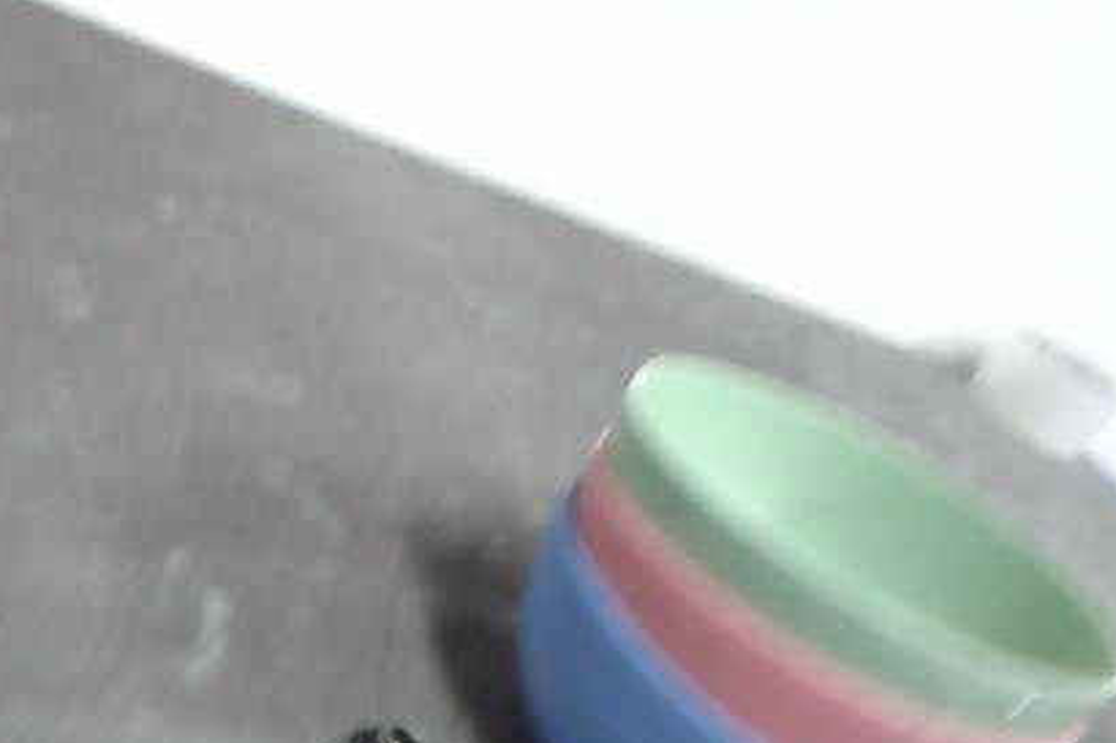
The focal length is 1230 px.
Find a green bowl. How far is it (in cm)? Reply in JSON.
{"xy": [839, 532], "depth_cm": 42.2}
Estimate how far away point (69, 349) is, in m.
0.445
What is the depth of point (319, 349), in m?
0.544
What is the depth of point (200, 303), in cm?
52.6
